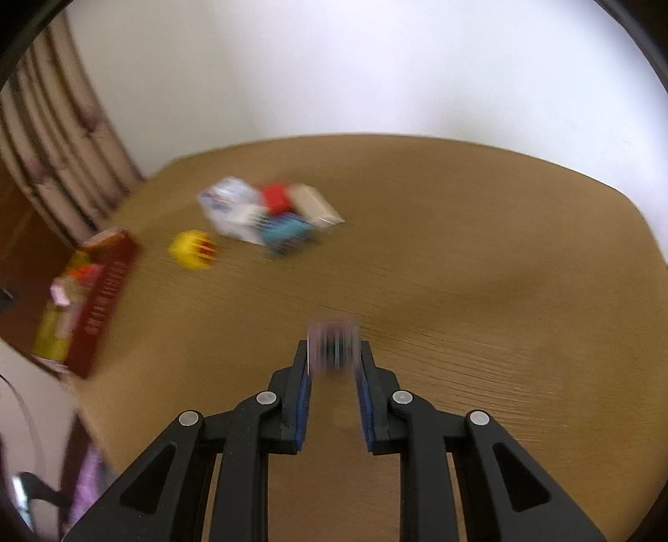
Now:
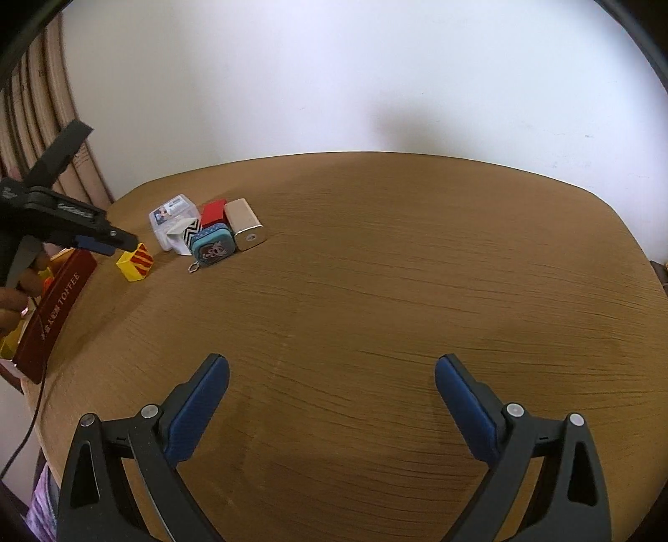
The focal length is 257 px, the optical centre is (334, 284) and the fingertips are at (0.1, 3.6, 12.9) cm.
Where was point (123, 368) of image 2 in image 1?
[195, 361]
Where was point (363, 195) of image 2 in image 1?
[430, 190]
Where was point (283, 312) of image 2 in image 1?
[373, 307]
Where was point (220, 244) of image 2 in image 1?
[298, 237]
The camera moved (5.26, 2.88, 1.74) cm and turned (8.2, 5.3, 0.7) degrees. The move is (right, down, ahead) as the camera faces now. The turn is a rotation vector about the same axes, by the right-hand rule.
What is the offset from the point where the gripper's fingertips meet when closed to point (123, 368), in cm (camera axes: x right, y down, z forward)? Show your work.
Match in image 1: (195, 361)
Lens distortion: too large to triangulate
Estimated depth ≈ 16.6 cm
Right of the camera ≈ -19.5 cm
Down from the camera ≈ 7.8 cm
From the fingertips = (right, down, depth) - fingertips = (-19.5, 7.8, 16.6) - (0.1, 3.6, 12.9) = (-19.6, 4.2, 3.7) cm
If I closed now, would that point be between the fingertips? no
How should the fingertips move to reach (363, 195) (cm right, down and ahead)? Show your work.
Match in image 1: (430, 190)
Lens distortion: too large to triangulate
Estimated depth ≈ 28.6 cm
Right of the camera ≈ 3.3 cm
Down from the camera ≈ -10.3 cm
From the fingertips = (right, down, depth) - fingertips = (3.3, -10.3, 28.6) - (0.1, 3.6, 12.9) = (3.2, -13.9, 15.7) cm
If I closed now, would that point be between the fingertips? no
